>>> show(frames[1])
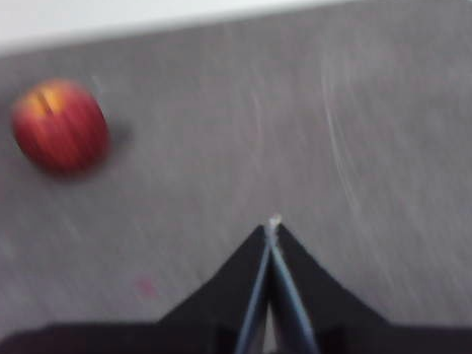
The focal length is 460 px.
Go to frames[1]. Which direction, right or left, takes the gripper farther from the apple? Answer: Right.
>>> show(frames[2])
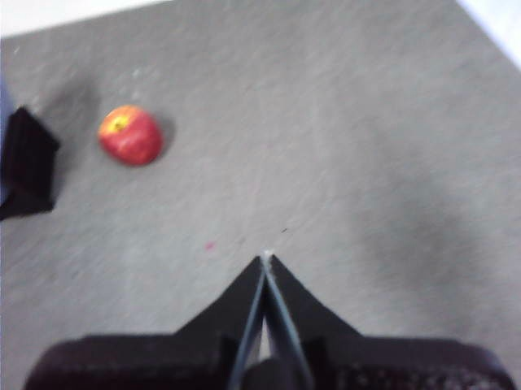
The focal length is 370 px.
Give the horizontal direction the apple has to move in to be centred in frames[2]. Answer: Right.
